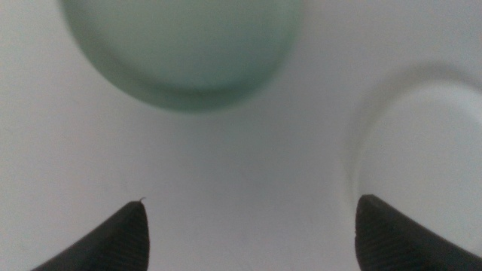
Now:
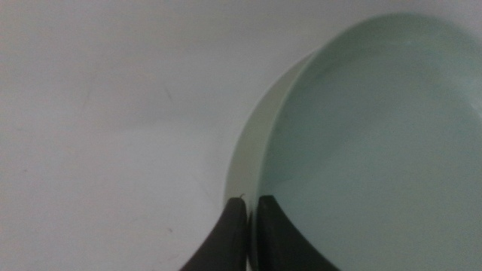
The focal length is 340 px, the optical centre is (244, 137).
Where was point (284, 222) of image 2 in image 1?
on the gripper
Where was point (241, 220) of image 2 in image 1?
on the gripper
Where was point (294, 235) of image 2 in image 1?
on the gripper
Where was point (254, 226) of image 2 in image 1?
on the gripper
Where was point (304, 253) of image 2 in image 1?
on the gripper
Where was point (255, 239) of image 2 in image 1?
on the gripper
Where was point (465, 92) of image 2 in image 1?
out of view
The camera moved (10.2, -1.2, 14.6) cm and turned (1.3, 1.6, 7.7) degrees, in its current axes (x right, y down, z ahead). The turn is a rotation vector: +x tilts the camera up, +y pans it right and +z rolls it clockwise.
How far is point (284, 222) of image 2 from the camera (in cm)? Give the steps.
Match in image 1: it moves with the camera, so can't triangulate
Estimated depth ≈ 9.6 cm
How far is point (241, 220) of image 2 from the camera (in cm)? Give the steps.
Match in image 1: it moves with the camera, so can't triangulate
Estimated depth ≈ 9.7 cm
